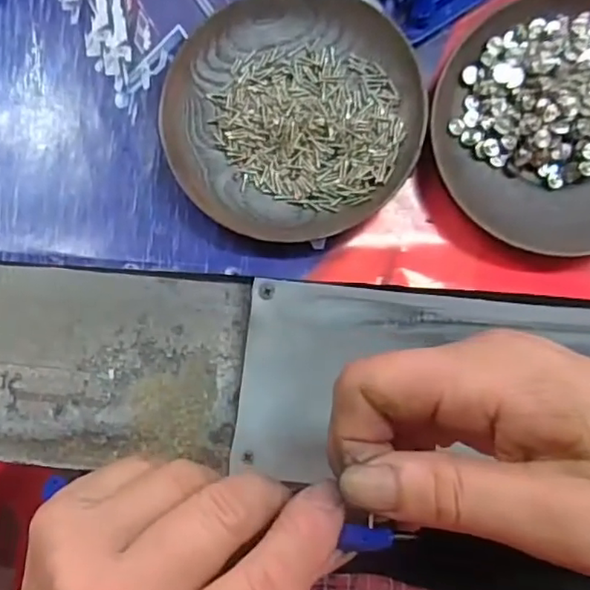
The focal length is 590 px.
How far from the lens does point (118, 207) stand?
0.948 feet

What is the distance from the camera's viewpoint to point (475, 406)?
0.17 metres

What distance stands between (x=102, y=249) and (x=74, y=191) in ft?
0.11

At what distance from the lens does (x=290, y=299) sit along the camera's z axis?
0.28 m

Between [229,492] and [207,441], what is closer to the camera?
[229,492]

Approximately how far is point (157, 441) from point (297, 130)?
0.532 ft

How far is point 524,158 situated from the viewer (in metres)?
0.30

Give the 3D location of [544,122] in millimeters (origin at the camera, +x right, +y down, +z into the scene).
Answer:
(103, -73, 295)

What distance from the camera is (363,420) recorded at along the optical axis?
183 millimetres

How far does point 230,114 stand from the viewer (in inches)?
11.32

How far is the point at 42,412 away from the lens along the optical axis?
0.27 m

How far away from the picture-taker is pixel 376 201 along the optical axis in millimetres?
287

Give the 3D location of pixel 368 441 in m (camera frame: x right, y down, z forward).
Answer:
(0.020, 0.046, 0.184)

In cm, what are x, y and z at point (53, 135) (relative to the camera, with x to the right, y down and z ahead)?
(-12.4, -7.9, 28.9)

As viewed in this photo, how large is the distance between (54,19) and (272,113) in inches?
4.82

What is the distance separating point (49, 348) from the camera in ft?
0.91

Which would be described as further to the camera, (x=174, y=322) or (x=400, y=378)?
(x=174, y=322)

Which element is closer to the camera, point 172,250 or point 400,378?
point 400,378

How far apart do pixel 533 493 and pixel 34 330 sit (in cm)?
22.5

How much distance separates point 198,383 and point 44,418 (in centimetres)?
7.9

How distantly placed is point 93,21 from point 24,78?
0.04 m
